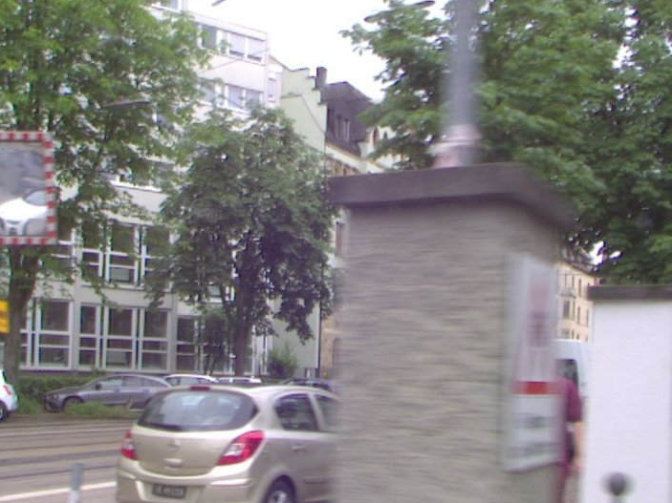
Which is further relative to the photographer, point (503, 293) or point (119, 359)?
point (119, 359)

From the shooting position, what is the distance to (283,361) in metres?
50.9

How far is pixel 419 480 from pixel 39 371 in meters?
34.0

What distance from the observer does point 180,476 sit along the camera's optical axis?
27.4ft

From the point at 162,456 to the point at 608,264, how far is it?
26.3 m

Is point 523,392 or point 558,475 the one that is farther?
point 558,475

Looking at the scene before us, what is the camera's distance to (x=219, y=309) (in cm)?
4663

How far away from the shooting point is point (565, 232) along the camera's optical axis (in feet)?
8.64

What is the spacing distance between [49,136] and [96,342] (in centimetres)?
4417

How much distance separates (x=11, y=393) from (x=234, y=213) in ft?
43.0

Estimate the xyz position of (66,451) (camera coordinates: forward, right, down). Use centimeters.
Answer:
(1641, -485, 347)

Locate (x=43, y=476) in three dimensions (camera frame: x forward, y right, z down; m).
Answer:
(12.82, -4.13, 3.05)

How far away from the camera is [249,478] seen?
815cm

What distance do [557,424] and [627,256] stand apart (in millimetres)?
26783

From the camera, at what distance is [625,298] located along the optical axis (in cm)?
506

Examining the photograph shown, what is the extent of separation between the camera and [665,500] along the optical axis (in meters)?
4.85

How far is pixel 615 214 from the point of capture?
32129mm

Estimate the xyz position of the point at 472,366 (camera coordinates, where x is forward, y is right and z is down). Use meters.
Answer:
(2.28, 0.33, 0.27)

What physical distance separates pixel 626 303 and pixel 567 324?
258 centimetres

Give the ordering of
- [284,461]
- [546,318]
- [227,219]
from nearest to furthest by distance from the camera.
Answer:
[546,318], [284,461], [227,219]

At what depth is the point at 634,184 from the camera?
1286 inches

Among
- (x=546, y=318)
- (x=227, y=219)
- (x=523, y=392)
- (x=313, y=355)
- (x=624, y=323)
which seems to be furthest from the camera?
(x=313, y=355)

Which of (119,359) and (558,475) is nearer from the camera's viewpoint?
(558,475)
